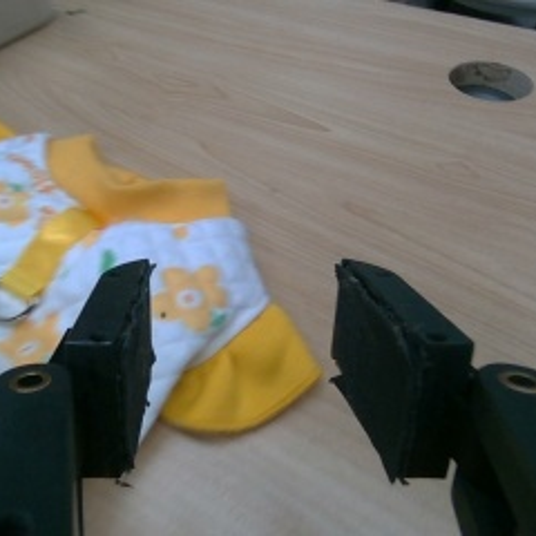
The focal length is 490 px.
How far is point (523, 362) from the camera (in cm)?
18.2
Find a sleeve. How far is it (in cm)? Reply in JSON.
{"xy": [244, 378], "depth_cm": 17.6}
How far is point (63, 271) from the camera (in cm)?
20.0
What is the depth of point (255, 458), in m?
0.165
